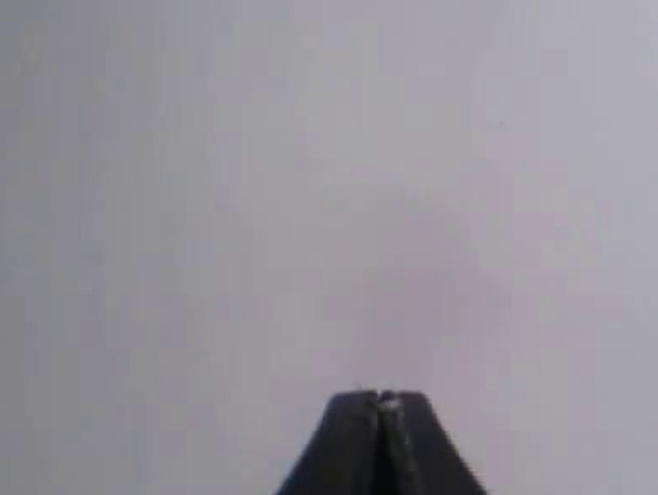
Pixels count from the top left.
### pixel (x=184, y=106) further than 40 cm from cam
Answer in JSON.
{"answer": true}

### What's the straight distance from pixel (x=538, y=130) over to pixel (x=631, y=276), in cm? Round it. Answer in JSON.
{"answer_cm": 15}

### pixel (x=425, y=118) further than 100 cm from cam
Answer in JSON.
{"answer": false}

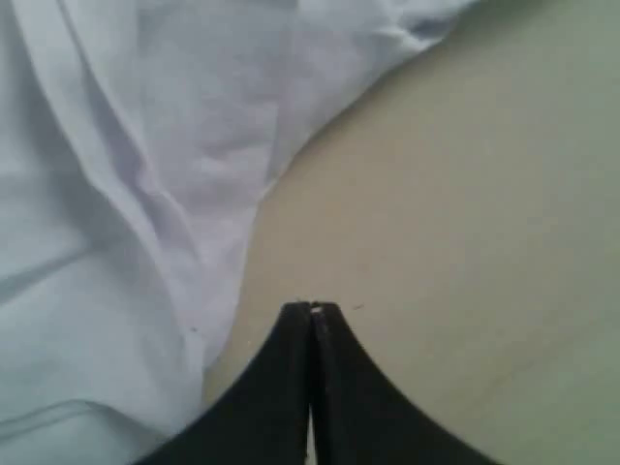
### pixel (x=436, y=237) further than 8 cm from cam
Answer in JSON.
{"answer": true}

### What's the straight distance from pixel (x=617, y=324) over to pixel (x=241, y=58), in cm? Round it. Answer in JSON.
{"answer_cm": 15}

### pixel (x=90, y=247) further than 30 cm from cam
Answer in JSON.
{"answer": false}

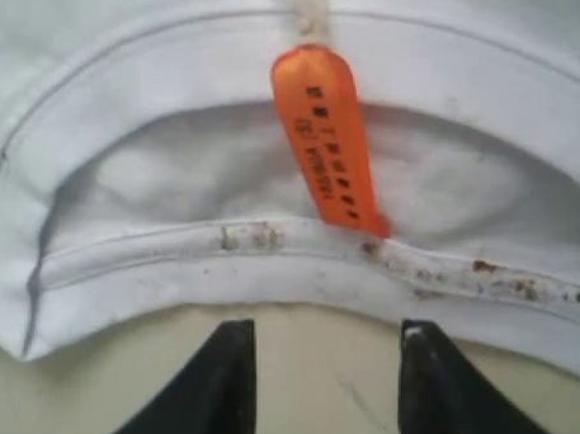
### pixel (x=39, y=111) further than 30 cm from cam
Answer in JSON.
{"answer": false}

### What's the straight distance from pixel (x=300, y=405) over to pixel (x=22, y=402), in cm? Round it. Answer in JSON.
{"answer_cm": 9}

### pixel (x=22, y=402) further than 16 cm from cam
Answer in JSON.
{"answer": true}

